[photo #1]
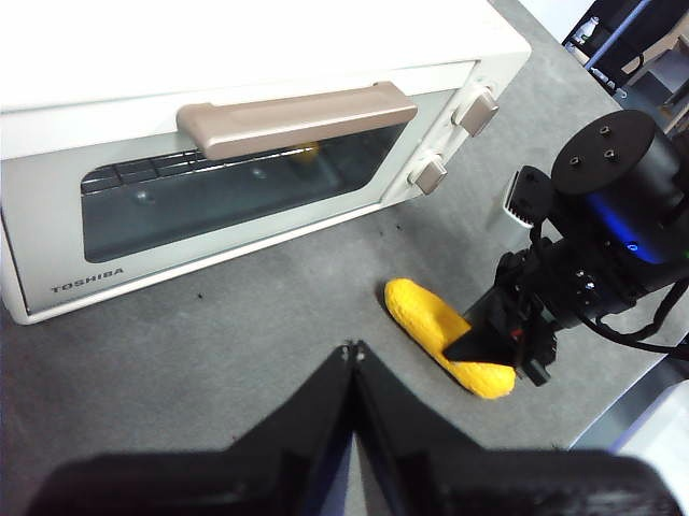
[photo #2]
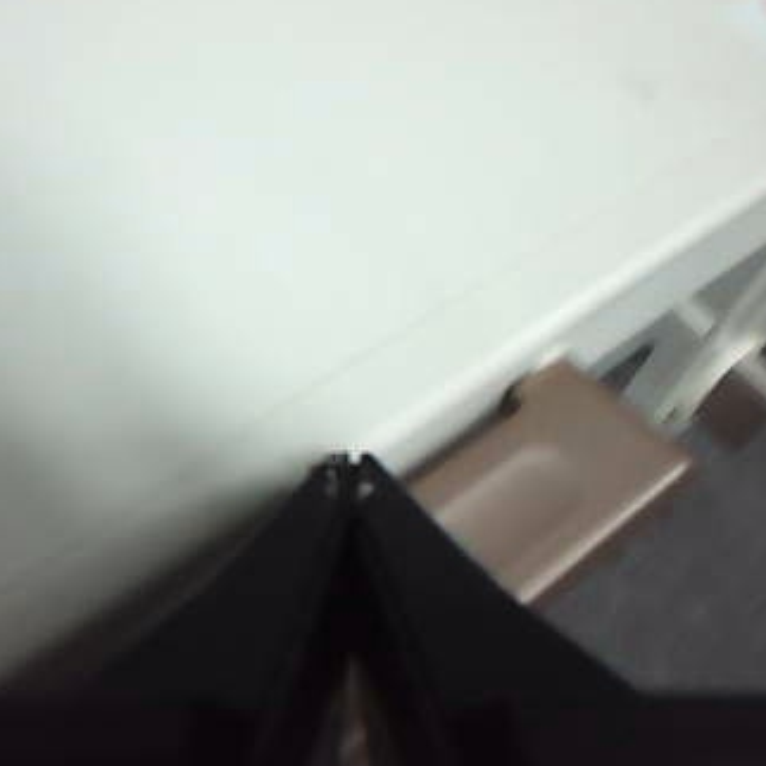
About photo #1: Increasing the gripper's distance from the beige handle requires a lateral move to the right.
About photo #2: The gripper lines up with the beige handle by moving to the right.
